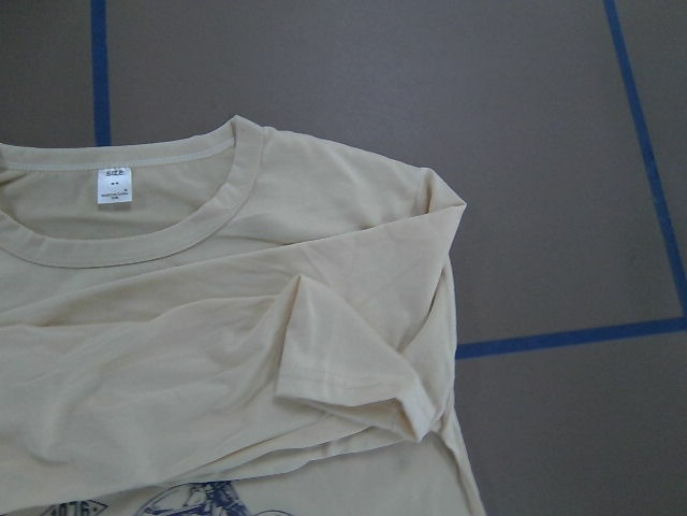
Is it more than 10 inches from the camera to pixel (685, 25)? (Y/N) Y.
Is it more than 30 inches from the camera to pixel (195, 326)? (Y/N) N.
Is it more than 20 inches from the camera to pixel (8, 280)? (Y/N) N.
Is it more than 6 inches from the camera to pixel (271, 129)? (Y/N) Y.
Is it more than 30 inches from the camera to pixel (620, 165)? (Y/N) N.
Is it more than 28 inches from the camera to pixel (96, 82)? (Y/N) N.
